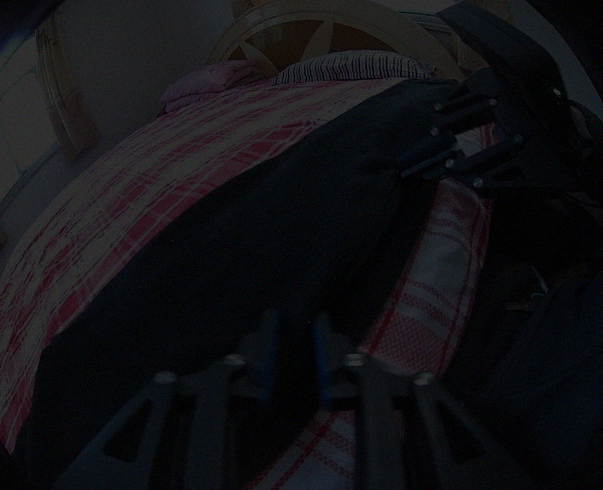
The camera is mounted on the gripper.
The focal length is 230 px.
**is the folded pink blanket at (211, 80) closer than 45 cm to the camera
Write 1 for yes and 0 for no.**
0

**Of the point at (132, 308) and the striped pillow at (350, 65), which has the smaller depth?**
the point at (132, 308)

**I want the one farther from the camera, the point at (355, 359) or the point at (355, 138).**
the point at (355, 138)

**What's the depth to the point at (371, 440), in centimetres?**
4.0 cm

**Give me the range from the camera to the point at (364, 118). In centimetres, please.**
22.4 cm

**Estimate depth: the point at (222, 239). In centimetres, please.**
15.6 cm

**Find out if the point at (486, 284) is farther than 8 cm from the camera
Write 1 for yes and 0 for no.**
1

